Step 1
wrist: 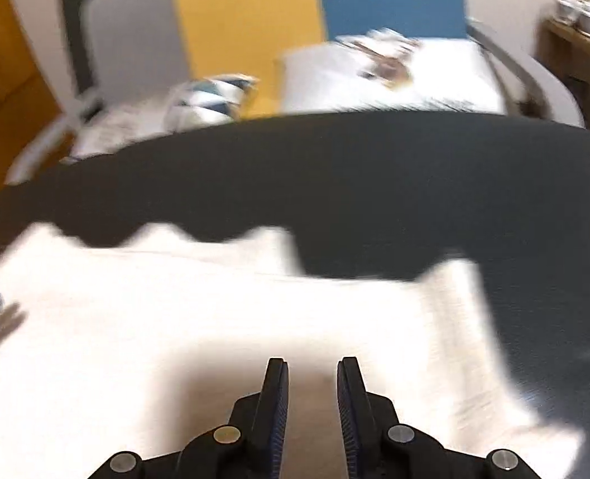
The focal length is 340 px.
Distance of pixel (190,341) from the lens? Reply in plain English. It's 18.9 cm away.
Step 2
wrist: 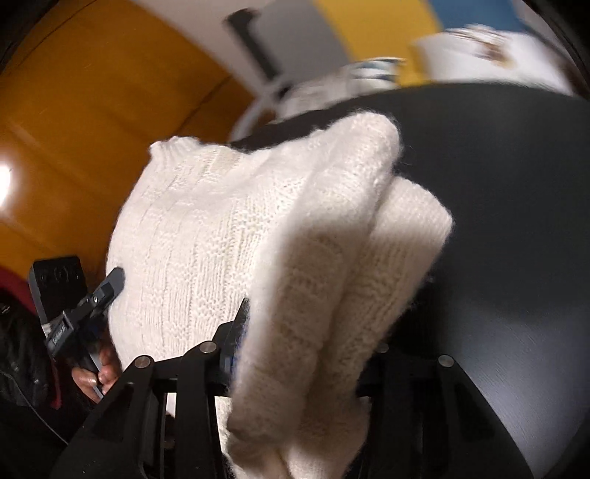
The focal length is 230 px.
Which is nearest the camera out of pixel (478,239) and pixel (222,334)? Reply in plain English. Pixel (222,334) is the nearer one.
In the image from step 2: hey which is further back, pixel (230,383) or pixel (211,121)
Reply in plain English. Pixel (211,121) is further away.
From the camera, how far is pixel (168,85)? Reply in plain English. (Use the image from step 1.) I'd estimate 95.1 cm.
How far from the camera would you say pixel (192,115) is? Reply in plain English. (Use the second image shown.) It's 113.6 cm away.
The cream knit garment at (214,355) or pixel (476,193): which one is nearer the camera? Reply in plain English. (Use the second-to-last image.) The cream knit garment at (214,355).
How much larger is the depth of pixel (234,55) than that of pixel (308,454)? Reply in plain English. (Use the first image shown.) Roughly 74.3 cm.
